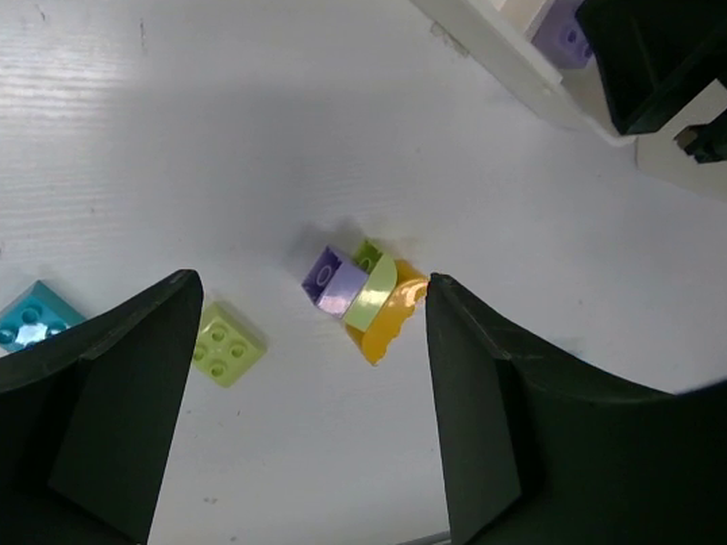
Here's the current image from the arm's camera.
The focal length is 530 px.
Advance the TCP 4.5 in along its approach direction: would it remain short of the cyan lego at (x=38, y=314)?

Nope

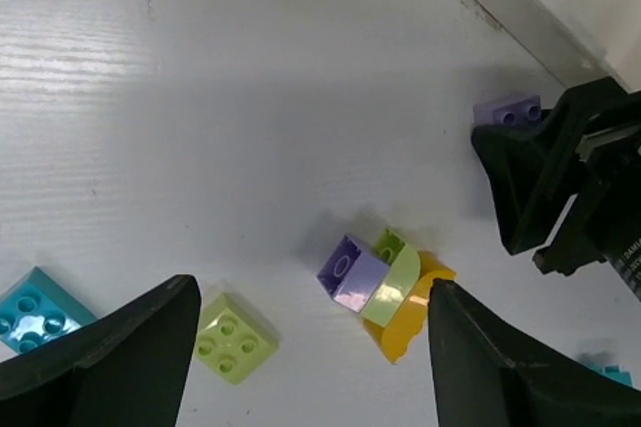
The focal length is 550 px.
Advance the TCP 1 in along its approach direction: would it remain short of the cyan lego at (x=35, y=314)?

Yep

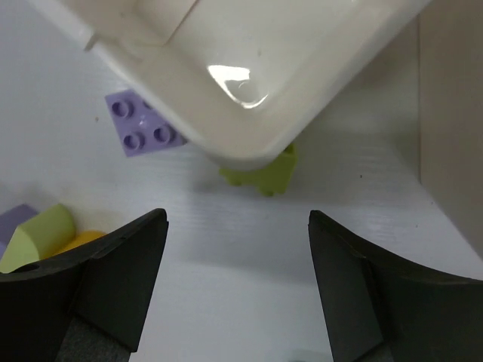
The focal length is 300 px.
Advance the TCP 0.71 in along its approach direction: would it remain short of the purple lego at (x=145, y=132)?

Yep

